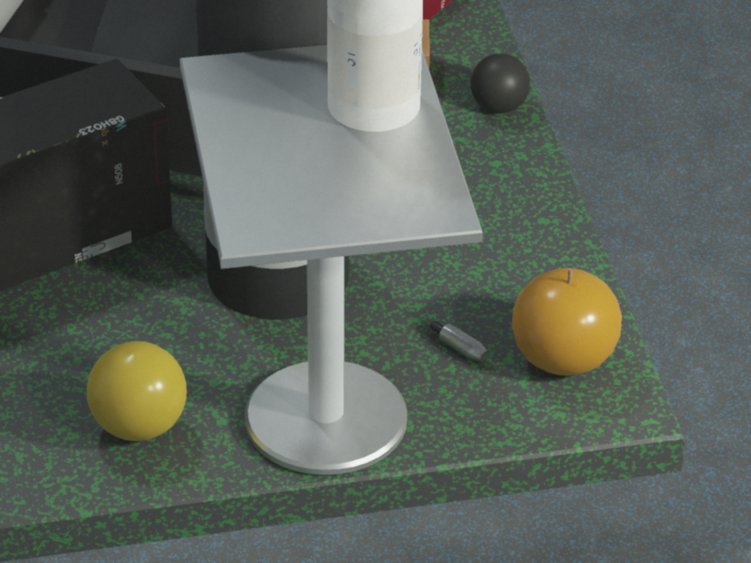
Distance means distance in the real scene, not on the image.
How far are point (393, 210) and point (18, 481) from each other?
0.29 metres

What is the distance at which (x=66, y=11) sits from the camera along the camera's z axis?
73.46 inches

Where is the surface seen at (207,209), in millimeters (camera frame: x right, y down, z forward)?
(-101, -43, 1594)

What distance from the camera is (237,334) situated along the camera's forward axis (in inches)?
63.07

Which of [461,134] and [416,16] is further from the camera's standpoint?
[461,134]

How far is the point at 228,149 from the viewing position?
140.7 cm

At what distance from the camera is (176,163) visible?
5.651 ft

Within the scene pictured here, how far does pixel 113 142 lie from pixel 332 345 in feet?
0.71

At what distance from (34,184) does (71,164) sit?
0.03 meters

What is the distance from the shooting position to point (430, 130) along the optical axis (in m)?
1.42

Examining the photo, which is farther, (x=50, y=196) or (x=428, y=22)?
(x=428, y=22)

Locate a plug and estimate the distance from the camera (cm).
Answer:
[461,342], 158.2 cm

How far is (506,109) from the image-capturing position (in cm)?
176.5

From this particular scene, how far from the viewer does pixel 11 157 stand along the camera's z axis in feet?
5.19

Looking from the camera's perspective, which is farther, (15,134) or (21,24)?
(21,24)

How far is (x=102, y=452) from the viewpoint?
1520 millimetres

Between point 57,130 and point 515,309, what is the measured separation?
0.30 meters

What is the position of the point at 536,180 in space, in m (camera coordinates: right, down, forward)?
(0.104, -0.066, 1.723)
